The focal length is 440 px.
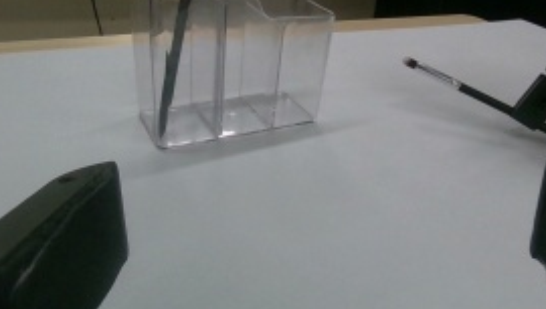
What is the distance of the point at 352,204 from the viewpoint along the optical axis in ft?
0.868

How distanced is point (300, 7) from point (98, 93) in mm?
174

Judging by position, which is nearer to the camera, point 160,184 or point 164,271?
point 164,271

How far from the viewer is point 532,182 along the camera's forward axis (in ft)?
0.995

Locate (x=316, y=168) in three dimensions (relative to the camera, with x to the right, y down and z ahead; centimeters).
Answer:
(2.9, 0.9, 29.3)

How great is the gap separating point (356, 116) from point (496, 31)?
1.282ft

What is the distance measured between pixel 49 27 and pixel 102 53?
3.687ft

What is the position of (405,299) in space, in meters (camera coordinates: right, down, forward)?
(0.064, 0.070, 0.208)

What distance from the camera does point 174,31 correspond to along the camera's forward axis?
25.1 cm

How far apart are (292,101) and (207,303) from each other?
0.553 feet

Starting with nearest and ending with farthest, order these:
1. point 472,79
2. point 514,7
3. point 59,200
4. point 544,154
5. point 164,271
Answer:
1. point 59,200
2. point 164,271
3. point 544,154
4. point 472,79
5. point 514,7

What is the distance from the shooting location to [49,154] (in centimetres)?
28.0

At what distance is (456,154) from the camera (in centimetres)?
32.5

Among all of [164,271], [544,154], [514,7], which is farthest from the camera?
[514,7]

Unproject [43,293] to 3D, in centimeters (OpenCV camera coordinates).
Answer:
(-3.3, 2.0, 6.4)

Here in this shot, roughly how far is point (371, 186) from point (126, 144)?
0.165 m

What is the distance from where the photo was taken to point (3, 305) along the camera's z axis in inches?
2.25

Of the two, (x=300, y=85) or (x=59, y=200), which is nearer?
(x=59, y=200)

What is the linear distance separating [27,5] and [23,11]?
22mm

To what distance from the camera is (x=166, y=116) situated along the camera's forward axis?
0.917ft

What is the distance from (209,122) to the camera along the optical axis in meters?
0.296

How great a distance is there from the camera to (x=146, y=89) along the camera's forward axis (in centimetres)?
28.6

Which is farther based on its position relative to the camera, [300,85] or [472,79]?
[472,79]
